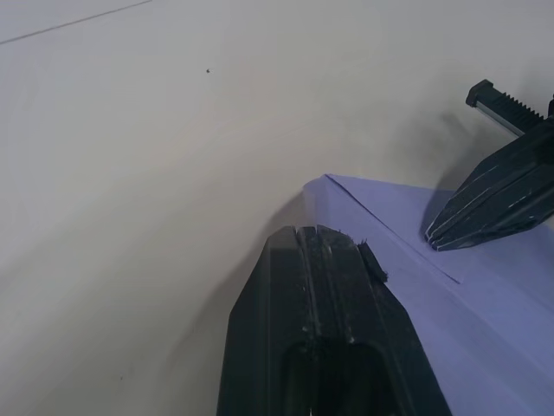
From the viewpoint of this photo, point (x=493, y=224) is 0.115 m away.
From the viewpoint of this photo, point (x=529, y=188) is 0.116 m away.
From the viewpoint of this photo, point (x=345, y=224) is 0.120 m away.
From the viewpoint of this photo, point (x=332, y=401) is 0.055 m away.
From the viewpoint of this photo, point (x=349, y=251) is 0.073 m away.
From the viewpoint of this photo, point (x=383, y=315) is 0.061 m away.
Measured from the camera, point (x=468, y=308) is 0.108 m away.
